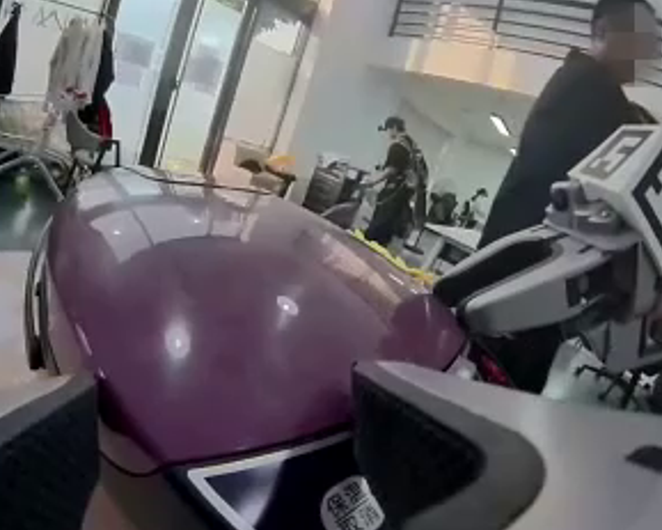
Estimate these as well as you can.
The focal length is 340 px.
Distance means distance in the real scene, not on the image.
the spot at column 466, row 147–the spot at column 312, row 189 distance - 3.86m
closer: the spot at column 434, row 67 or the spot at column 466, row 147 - The spot at column 434, row 67
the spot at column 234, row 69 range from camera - 3.47m
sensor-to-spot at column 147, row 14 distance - 2.43m
